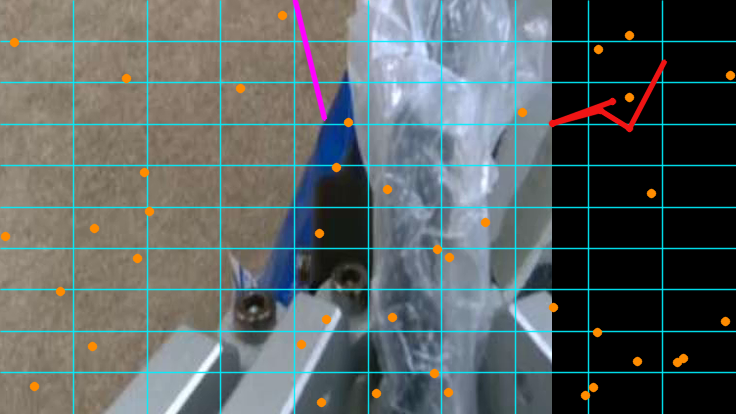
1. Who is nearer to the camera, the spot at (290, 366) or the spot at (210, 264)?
The spot at (290, 366) is closer to the camera.
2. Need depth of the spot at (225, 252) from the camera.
37.3 cm.
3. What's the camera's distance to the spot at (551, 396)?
I'd say 7.1 cm.
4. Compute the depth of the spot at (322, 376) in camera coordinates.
8.1 cm from the camera.
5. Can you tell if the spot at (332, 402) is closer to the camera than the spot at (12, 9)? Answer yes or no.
Yes
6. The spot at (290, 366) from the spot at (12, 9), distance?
43.5 cm
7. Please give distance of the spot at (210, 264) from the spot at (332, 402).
It's about 29.2 cm.
